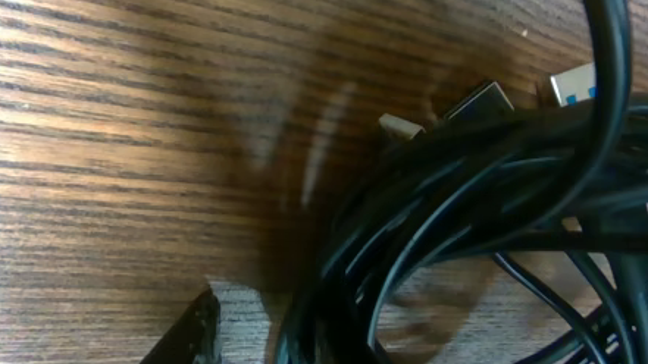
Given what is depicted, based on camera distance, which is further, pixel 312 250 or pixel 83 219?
pixel 312 250

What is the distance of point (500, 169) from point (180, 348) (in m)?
0.060

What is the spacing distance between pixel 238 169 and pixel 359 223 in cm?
2.4

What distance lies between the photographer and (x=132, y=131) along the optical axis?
0.240ft

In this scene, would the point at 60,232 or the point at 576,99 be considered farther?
the point at 576,99

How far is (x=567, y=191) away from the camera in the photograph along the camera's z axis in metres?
0.082

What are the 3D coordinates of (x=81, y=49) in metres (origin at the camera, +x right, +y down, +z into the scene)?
(-0.035, -0.019, 0.065)

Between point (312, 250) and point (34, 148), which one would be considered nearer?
point (34, 148)

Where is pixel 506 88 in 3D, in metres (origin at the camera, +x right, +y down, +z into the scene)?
(0.038, -0.020, 0.103)

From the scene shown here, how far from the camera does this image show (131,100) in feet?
0.233

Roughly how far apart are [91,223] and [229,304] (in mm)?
34

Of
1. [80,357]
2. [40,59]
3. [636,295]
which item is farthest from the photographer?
[636,295]

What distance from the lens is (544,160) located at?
87 millimetres

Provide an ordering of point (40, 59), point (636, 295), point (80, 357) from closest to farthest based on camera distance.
point (40, 59), point (80, 357), point (636, 295)

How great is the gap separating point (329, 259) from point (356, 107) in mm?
28

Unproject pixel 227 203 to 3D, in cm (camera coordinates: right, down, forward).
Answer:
(-1.8, 0.4, 8.7)

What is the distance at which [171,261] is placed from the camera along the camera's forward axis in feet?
0.286

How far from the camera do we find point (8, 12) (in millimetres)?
59

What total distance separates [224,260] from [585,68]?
0.089 m

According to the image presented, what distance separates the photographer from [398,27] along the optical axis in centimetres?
8.6

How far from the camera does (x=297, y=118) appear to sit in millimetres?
85

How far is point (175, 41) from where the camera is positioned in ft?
0.230
